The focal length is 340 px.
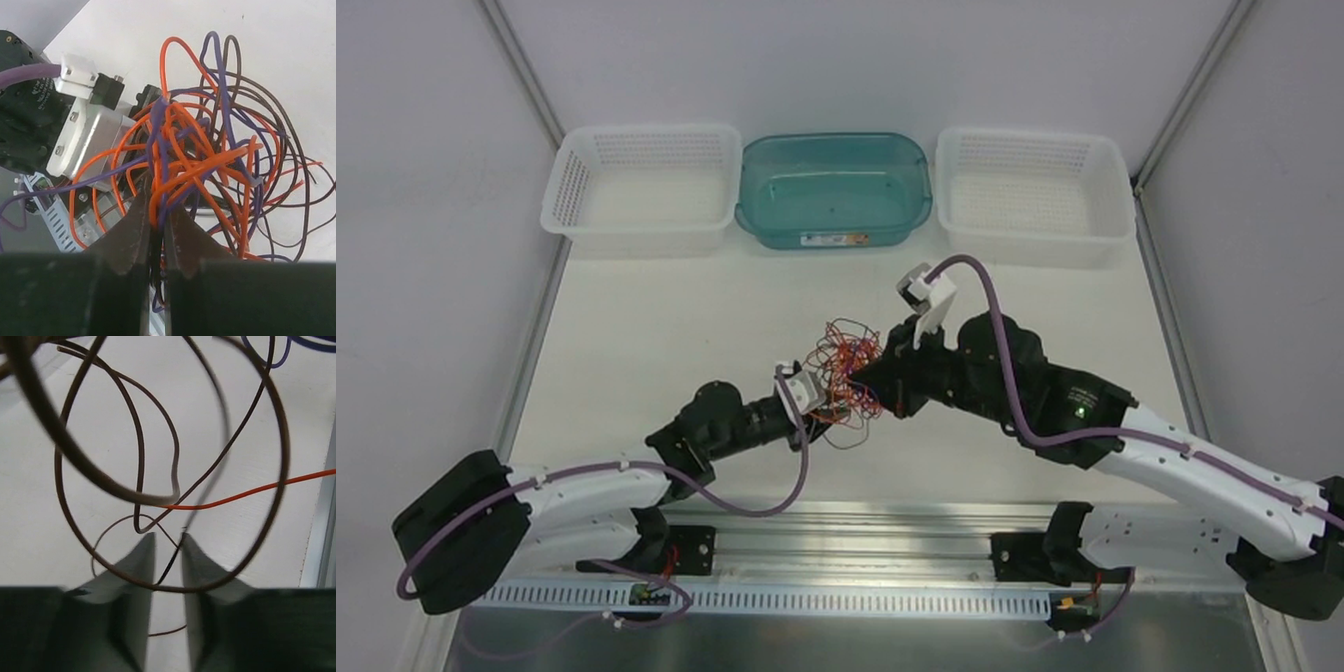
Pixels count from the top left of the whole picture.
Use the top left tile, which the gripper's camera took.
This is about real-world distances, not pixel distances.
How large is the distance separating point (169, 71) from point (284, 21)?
18.0 cm

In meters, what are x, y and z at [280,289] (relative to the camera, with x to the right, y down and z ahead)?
(0.011, 0.012, 0.032)

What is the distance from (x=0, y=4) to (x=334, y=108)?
598 mm

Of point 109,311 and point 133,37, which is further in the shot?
point 133,37

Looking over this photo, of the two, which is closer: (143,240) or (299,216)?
(143,240)

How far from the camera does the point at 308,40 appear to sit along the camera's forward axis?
0.443 m

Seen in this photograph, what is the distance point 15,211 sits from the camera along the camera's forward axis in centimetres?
57.4

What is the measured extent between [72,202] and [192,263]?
454 millimetres

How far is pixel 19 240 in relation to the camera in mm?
552

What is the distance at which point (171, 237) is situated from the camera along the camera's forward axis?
0.091 meters

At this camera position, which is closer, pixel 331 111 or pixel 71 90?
pixel 71 90

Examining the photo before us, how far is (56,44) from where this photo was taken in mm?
648

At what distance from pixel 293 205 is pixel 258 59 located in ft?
0.681

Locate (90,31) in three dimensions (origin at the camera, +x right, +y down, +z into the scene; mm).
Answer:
(-147, -256, 617)

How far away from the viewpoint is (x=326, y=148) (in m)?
0.397

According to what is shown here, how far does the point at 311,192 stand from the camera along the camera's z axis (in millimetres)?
390

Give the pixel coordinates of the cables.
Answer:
[203,165]

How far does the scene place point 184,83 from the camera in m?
0.501
